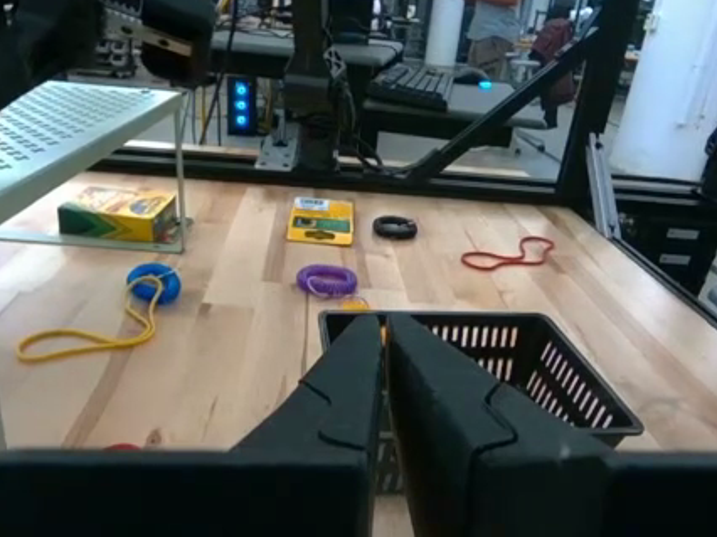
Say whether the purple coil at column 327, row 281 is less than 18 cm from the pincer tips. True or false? False.
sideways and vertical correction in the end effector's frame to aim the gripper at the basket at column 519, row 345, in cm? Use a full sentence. In the tool frame, pointing the fingers straight at the basket at column 519, row 345 calls for a shift of 11.5 cm right and 14.0 cm down.
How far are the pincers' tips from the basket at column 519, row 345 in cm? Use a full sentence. From the end effector fingertips to the basket at column 519, row 345 it is 29.3 cm.
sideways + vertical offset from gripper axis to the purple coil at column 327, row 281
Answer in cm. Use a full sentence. The in-plane displacement from the gripper axis to the purple coil at column 327, row 281 amounts to 1.8 cm left and 15.1 cm down.
